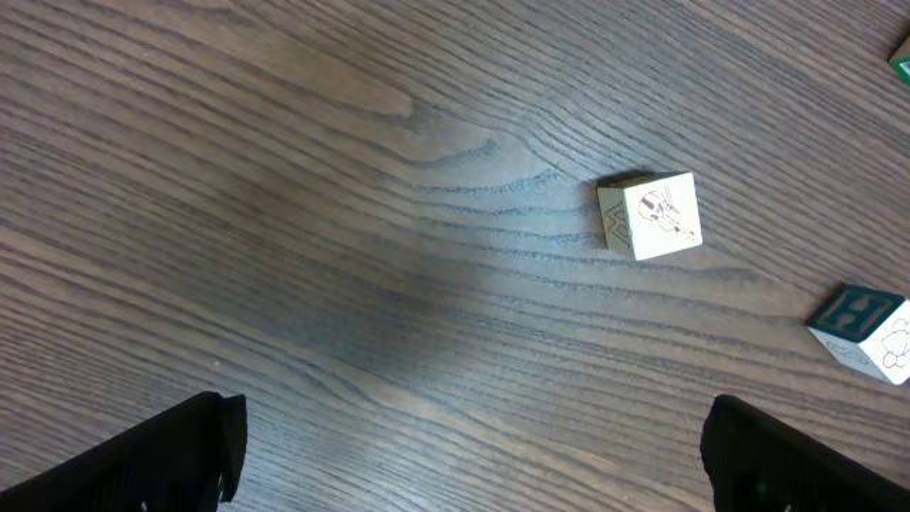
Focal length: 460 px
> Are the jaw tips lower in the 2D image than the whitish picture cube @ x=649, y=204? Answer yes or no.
Yes
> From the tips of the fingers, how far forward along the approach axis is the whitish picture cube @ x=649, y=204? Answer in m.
0.108 m
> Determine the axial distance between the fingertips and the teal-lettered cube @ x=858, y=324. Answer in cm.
10.9 cm
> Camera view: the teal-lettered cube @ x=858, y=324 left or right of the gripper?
Right
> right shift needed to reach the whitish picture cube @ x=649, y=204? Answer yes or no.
Yes
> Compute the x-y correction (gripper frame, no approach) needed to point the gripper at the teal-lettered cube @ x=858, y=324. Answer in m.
Right: 0.190 m, down: 0.051 m
